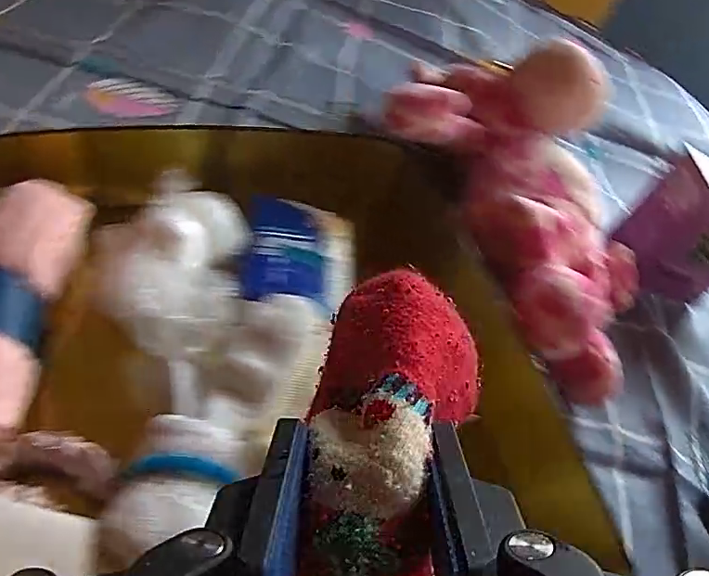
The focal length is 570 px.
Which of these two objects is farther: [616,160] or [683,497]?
[616,160]

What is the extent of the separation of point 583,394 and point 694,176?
21.3 cm

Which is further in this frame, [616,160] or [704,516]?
[616,160]

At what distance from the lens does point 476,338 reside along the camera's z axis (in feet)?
0.929

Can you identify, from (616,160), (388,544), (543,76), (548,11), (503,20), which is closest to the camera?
(388,544)

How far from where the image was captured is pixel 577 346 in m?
0.248

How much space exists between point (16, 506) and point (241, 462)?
8.1 cm

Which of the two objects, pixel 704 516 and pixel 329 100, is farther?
pixel 329 100

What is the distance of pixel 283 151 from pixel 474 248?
12.0 centimetres

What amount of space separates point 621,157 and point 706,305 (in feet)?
0.770

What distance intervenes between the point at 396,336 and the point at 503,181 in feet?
0.724

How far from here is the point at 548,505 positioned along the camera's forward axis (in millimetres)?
237

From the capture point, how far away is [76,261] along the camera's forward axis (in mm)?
264

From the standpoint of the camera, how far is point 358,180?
1.137 feet

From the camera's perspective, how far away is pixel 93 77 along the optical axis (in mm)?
363

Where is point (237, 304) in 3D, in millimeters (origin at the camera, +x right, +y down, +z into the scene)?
(-50, 7, 238)

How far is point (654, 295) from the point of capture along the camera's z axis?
454 millimetres

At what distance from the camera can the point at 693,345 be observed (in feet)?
1.422

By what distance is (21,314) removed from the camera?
0.203 metres

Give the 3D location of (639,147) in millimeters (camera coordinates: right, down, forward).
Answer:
(370, -182, 657)

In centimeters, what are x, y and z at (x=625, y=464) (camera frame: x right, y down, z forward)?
(16.5, 10.8, 31.0)

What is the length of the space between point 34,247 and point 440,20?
1.864ft

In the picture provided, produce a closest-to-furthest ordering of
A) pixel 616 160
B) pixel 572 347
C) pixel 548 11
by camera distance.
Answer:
pixel 572 347
pixel 616 160
pixel 548 11
